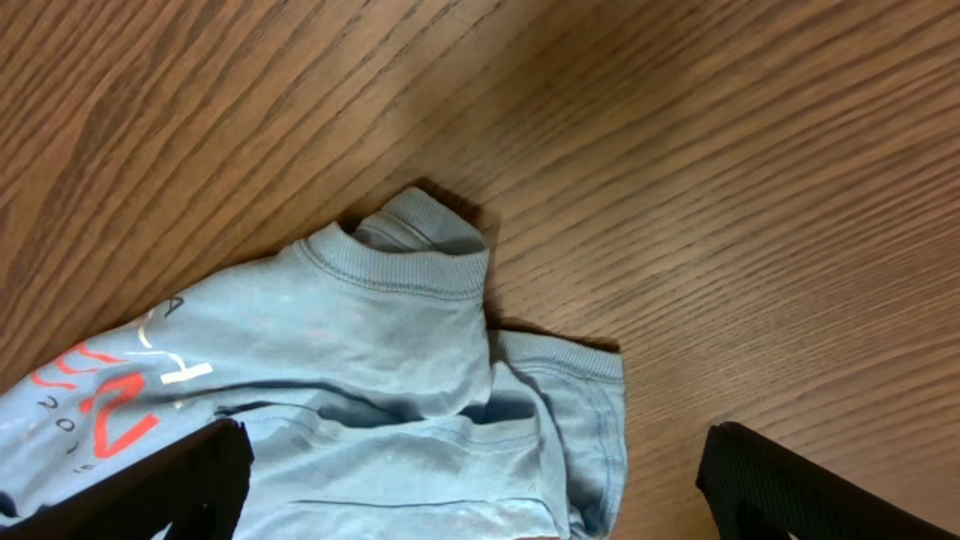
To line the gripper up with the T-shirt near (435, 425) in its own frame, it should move 2.1 cm left and 10.1 cm down.
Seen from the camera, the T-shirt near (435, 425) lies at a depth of 24.2 cm.
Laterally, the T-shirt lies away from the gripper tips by 2.1 cm left.
